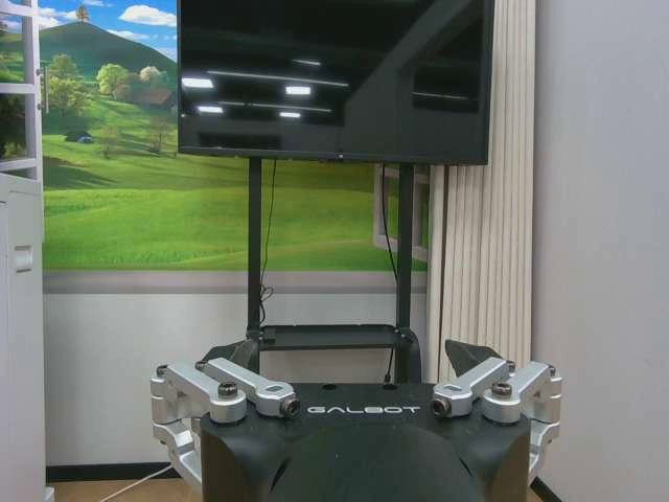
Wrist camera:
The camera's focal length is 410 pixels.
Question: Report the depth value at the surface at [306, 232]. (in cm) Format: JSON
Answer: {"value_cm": 151.6}

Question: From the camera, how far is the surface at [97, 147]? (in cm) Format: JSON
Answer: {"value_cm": 142.3}

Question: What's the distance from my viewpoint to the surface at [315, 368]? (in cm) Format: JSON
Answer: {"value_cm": 154.8}

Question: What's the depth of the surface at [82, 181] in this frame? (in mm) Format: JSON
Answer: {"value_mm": 1426}

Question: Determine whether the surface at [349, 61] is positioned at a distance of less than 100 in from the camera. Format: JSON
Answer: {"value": true}

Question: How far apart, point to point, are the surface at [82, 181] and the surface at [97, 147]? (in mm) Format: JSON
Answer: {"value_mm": 130}

